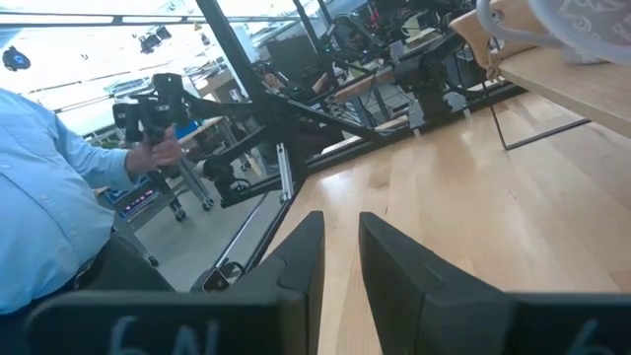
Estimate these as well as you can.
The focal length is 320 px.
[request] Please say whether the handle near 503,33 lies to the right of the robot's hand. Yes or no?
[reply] Yes.
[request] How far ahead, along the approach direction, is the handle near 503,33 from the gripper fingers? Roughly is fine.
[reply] 18 centimeters.
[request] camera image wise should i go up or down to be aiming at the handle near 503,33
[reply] Up.
